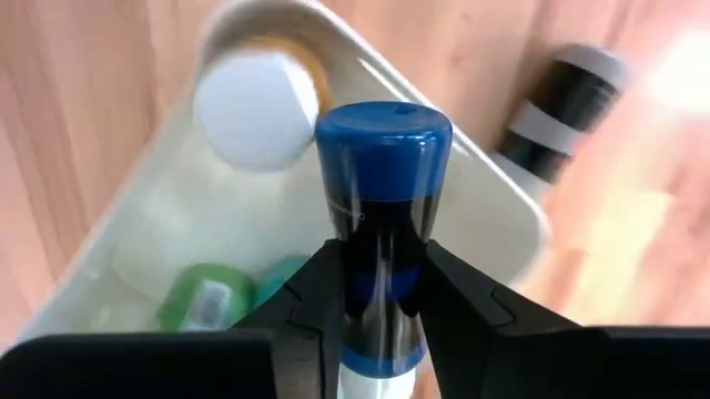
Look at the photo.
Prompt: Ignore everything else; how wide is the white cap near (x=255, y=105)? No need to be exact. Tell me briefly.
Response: Close to 1 in.

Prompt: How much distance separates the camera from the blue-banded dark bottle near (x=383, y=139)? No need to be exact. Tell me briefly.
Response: Around 3 in.

